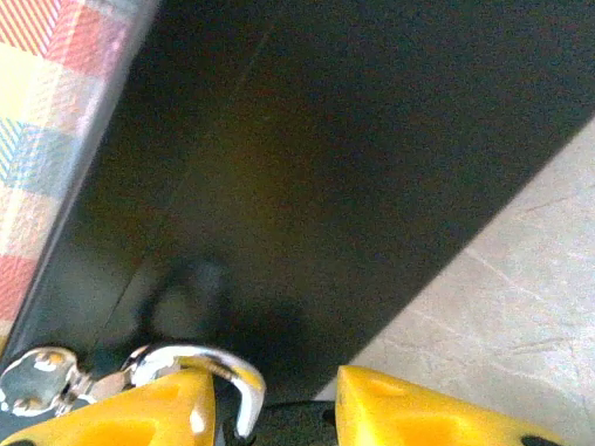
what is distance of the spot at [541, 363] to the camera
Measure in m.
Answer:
0.092 meters
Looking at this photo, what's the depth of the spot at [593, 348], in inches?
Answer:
3.4 inches
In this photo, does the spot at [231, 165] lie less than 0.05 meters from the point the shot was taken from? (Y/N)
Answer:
N
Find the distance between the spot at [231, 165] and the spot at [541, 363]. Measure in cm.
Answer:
7.0 centimeters
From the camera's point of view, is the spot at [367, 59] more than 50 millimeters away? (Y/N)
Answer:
Y
